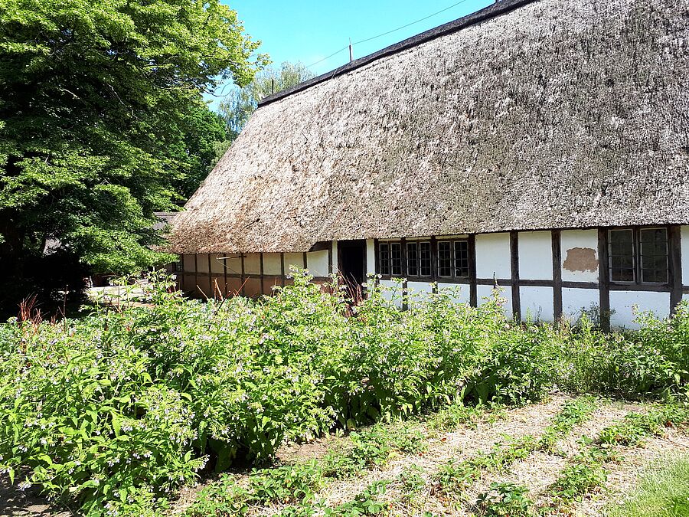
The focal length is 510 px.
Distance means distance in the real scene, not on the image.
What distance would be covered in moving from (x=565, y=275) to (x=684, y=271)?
67.5 inches

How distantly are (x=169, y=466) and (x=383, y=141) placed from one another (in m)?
10.1

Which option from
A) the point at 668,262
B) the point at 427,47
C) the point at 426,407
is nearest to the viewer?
the point at 426,407

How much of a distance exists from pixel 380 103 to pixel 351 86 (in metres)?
2.04

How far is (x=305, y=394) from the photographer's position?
13.7 ft

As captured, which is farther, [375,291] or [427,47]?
[427,47]

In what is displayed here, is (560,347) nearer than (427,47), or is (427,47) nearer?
(560,347)

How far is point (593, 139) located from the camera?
8.56 m

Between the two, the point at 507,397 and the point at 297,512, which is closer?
the point at 297,512

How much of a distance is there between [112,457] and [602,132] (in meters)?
8.53

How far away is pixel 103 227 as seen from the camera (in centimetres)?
1080

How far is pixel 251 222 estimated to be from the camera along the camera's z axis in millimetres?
14000

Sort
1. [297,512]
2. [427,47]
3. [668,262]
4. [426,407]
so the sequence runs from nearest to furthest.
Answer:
[297,512]
[426,407]
[668,262]
[427,47]

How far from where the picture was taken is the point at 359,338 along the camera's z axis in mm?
5055

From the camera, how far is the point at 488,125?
10359 mm

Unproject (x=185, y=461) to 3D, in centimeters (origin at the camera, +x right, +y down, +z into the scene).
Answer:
(-117, 149, 373)

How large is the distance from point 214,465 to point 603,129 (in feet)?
26.0

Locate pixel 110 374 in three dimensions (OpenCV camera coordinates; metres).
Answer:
(-1.78, 0.88, 3.87)

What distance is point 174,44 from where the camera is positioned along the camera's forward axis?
37.8 ft

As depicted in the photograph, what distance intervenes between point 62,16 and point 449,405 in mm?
10099

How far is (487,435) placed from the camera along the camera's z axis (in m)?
4.70

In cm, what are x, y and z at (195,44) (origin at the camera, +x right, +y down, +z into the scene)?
(-356, -510, 1212)

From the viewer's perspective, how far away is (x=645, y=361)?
17.9ft
